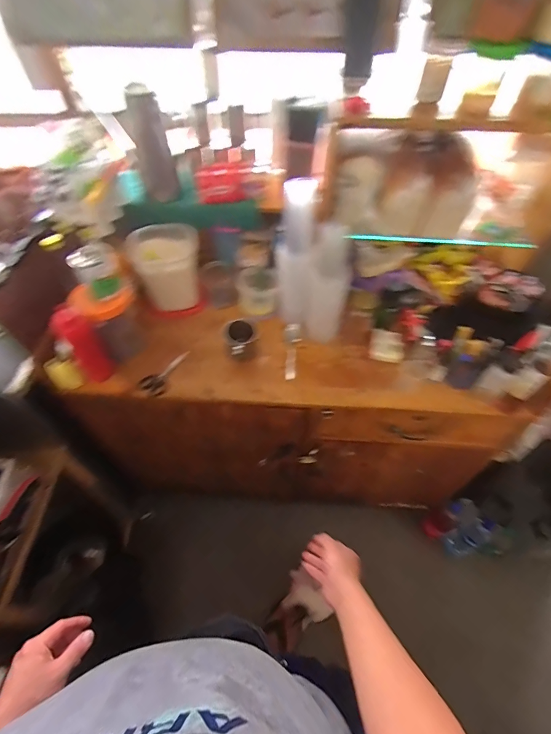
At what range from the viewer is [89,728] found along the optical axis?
0.274 meters

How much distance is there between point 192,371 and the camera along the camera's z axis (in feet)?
3.055

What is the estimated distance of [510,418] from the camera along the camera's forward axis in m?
0.862

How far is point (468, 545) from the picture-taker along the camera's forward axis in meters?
1.286

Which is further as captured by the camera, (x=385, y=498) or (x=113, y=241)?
(x=385, y=498)

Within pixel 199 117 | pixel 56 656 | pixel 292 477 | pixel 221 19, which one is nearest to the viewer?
pixel 56 656

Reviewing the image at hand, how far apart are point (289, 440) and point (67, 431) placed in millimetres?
578

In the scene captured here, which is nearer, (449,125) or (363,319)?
(449,125)

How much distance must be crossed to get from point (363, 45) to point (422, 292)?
1.876 feet

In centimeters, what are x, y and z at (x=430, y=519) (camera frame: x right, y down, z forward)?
(57.5, 56.6, 136.0)

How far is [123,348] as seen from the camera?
2.936 feet

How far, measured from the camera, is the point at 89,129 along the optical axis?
0.952 meters

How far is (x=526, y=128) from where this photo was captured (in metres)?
0.664

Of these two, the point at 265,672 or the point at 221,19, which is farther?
the point at 221,19

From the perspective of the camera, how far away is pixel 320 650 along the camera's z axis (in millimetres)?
1199

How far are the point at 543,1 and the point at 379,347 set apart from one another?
0.650m

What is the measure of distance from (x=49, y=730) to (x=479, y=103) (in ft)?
3.336

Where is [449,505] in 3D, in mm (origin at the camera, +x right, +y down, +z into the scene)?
(634, 506, 1335)

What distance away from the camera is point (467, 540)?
1.293m

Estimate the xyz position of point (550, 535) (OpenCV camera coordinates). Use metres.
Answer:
(0.831, 0.511, 1.106)

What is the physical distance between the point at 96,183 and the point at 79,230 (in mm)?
112

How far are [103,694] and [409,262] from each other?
3.314 feet

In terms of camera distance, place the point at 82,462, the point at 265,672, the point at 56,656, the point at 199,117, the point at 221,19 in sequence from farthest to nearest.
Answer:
1. the point at 82,462
2. the point at 199,117
3. the point at 221,19
4. the point at 56,656
5. the point at 265,672
